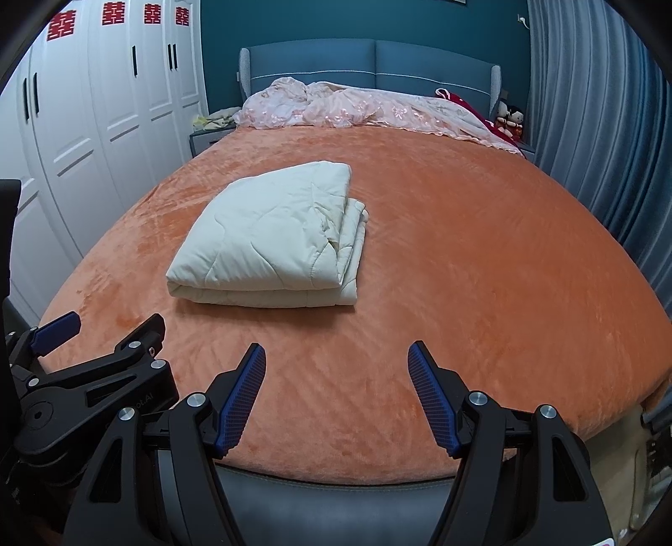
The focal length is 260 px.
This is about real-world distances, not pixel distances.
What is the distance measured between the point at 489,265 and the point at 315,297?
0.318m

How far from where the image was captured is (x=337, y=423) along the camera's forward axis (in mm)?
240

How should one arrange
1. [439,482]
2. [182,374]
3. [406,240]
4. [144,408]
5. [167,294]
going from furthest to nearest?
[406,240] > [167,294] > [182,374] > [439,482] > [144,408]

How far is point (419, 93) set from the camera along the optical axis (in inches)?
54.89

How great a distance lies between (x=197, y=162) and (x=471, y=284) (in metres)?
1.045

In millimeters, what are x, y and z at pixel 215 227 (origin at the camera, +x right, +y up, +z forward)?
(-168, 76, 328)

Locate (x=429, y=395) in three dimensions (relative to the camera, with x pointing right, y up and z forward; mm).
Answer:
(36, -45, 91)

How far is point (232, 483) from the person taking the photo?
0.200 m

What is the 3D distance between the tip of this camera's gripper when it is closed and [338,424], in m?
0.156

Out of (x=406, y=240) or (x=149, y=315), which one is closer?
(x=149, y=315)

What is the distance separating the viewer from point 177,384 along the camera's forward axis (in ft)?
0.838

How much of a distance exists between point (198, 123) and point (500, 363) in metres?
2.331

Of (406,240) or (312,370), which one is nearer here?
(312,370)

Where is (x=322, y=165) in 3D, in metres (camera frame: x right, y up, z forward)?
(-0.024, 0.206, 0.427)

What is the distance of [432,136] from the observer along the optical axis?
116.2 cm

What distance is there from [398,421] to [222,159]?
101.8cm

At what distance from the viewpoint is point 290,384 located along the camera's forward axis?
0.270 m

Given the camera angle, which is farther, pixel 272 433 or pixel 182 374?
pixel 182 374

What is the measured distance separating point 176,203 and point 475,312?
747mm

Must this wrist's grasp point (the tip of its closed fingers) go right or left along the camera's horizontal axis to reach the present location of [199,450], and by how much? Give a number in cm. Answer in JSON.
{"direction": "left", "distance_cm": 4.0}

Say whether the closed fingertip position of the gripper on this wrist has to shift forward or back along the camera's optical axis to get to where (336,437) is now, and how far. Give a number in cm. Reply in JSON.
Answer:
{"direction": "forward", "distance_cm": 10.1}

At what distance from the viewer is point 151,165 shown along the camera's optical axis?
1256 millimetres

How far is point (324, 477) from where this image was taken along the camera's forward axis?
0.208 metres

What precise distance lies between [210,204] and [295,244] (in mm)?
207

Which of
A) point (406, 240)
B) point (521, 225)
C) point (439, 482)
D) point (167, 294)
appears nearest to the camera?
point (439, 482)

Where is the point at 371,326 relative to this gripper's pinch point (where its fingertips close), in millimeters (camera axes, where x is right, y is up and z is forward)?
(43, -20, 197)

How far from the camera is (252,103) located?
1310 millimetres
